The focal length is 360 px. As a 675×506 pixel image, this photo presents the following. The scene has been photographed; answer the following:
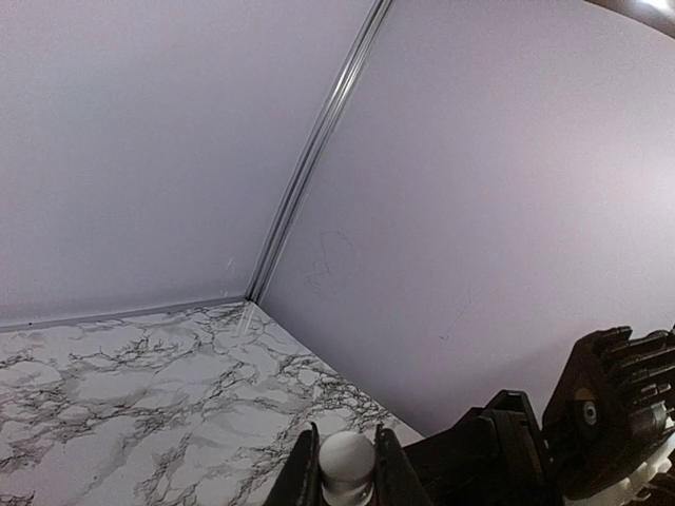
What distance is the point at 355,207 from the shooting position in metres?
0.76

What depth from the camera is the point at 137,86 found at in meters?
0.43

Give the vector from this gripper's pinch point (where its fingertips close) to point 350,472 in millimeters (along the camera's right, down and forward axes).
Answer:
(0, -7, -25)

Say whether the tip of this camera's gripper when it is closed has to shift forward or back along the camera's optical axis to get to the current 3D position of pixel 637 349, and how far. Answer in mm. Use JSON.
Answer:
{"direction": "back", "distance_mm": 25}

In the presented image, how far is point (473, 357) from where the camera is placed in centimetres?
63.1

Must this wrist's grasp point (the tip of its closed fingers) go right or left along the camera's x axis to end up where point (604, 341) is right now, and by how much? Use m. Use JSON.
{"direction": "right", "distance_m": 0.067}

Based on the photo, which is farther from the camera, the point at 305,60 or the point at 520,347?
the point at 305,60

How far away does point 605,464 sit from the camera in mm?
65

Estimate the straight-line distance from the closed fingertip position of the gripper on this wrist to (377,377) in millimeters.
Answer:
677

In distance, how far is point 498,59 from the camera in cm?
58.1

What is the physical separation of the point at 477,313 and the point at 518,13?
619 millimetres

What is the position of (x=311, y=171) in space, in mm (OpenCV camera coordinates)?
(-75, -206, 807)

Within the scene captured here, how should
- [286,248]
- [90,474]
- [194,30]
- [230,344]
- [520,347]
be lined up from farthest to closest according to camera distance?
[286,248]
[230,344]
[520,347]
[194,30]
[90,474]

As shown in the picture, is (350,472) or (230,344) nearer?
(350,472)

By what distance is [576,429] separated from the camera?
0.08m

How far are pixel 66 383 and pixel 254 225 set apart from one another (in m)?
0.52

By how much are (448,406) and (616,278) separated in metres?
0.40

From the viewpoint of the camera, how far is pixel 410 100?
0.68m

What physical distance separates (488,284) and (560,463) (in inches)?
22.15

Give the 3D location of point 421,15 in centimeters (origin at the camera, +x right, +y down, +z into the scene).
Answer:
(17.3, -54.7, 65.6)

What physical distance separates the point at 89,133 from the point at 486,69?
706 millimetres

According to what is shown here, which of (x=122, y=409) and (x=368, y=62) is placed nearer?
(x=122, y=409)

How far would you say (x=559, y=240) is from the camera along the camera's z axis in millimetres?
546

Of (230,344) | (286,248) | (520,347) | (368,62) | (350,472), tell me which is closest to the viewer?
(350,472)

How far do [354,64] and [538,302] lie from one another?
2.083 ft

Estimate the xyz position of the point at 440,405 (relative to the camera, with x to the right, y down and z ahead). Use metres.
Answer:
(0.195, 0.294, 0.664)

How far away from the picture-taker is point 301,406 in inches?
22.61
